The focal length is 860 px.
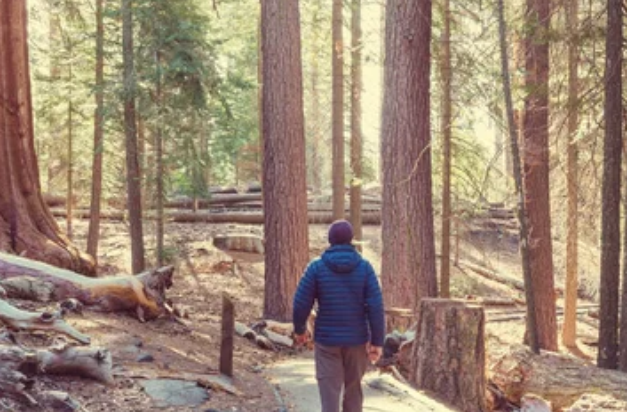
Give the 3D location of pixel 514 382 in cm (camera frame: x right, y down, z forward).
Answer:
(252, 222, 1061)

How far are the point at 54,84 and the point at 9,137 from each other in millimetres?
11719

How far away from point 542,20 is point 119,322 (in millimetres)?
8667

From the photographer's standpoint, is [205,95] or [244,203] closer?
[205,95]

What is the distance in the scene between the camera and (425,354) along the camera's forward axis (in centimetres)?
932

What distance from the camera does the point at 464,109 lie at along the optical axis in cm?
1816

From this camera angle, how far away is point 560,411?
9.98 m

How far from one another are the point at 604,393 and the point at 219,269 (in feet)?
48.3

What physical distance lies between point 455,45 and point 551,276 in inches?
204

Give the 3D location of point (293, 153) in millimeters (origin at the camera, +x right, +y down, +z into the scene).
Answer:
(-340, -931, 15299)

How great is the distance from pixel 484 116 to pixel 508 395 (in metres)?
10.4

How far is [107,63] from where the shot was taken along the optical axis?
2329cm

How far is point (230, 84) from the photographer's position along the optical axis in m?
20.0

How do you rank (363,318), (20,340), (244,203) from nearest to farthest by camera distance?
1. (363,318)
2. (20,340)
3. (244,203)

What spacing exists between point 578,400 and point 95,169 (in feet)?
52.5

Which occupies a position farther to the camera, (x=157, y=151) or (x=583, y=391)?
(x=157, y=151)

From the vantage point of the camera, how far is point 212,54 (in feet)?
63.7

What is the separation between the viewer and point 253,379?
35.3 feet

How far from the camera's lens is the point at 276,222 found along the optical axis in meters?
15.4

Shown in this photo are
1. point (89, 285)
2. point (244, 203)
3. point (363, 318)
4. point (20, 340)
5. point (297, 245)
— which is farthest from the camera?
point (244, 203)

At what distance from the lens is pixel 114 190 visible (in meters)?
28.4

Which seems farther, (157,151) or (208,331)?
(157,151)

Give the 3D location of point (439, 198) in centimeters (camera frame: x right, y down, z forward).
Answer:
(275, -17, 1853)
